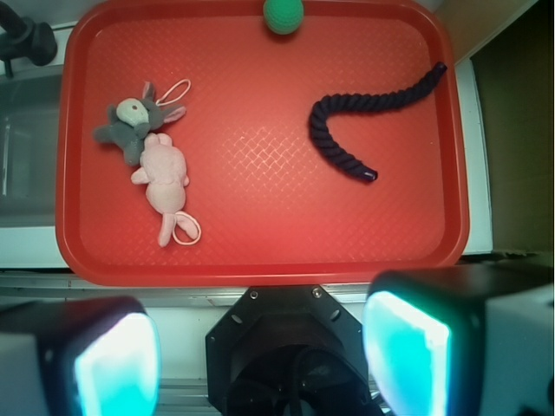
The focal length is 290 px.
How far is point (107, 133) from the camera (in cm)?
26.3
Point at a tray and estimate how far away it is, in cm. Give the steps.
Pixel: (260, 251)
Endpoints: (59, 143), (462, 143)
Span in the image = 462 − 59 = 403 px
Real span ≈ 40.0 cm
Distance = focal length × real span ÷ span in the image = 290 × 40.0 ÷ 403 = 28.8 cm
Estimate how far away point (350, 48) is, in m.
0.293
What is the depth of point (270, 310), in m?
0.257
